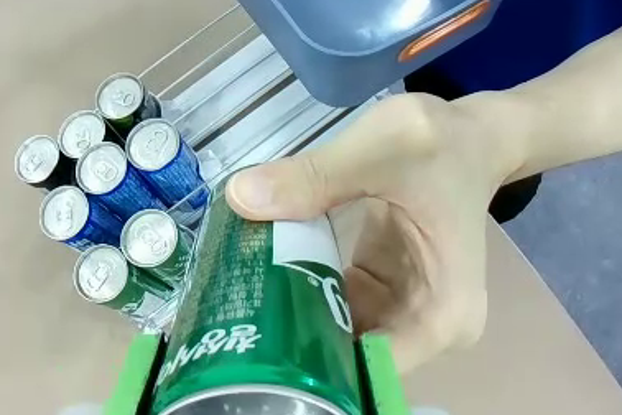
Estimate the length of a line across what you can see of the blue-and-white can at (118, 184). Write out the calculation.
True span ≈ 4.2 cm
Opposite edges: (99, 200), (135, 172)
Apparent span = √((135 - 99)² + (200 - 172)²) = 46 px
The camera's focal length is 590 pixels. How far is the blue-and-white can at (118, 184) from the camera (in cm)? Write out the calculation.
Distance from the camera = focal length · true span / apparent span = 590 · 4.2 / 46 = 53.9 cm
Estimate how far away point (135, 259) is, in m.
0.50
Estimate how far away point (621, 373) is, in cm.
130.8
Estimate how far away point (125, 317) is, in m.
0.64
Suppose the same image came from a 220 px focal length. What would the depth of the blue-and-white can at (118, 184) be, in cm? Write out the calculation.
Distance from the camera = focal length · true span / apparent span = 220 · 4.2 / 46 = 20.1 cm
